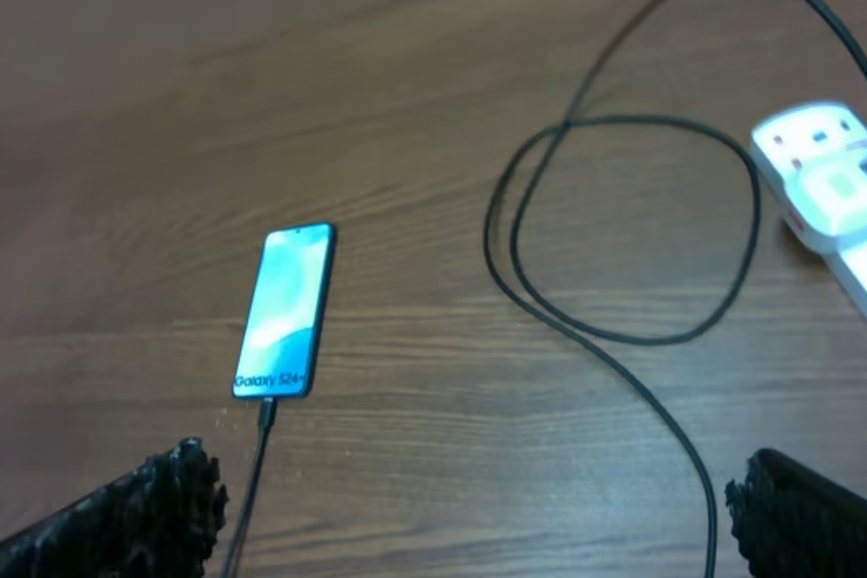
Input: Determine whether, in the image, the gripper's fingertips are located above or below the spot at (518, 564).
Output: above
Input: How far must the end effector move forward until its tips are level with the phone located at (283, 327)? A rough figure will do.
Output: around 327mm
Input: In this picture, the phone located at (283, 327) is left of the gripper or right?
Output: left
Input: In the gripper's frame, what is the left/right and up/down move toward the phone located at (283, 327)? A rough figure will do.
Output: 176mm to the left, 157mm down
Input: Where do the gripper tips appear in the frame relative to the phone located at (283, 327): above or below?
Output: below
